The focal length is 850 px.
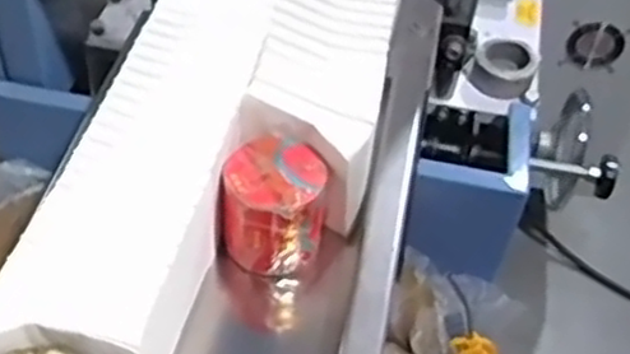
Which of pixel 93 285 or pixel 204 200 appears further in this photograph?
pixel 204 200

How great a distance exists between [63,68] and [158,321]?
21.54 inches

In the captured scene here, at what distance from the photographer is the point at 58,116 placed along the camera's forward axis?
1039mm

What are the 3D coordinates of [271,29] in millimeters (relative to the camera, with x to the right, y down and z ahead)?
(-41, -134, 779)

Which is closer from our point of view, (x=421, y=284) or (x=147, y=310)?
(x=147, y=310)

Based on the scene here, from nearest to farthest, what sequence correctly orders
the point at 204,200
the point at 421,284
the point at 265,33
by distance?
the point at 204,200
the point at 265,33
the point at 421,284

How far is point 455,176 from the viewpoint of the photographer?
0.970m

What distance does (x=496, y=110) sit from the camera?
109.5cm

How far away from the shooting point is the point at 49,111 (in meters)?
1.036

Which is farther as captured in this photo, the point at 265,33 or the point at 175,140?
the point at 265,33

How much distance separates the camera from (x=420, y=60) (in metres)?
0.924

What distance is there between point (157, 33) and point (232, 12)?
7.5 cm

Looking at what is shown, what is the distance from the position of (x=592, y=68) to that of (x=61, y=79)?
2.857 ft

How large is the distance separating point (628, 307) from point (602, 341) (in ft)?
0.387

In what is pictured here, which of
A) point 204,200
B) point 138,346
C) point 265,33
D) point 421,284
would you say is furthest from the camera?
point 421,284

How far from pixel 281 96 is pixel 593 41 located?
0.849 m

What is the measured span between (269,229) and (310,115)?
103 millimetres

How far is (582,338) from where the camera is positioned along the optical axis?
1673mm

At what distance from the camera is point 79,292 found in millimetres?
580

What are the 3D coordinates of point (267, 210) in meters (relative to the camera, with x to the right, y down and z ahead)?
(-0.038, 0.027, 0.675)

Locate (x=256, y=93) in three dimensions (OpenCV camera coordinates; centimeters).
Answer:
(-5.0, -7.1, 72.5)

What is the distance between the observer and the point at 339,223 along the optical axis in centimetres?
77.0

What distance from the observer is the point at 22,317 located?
558mm
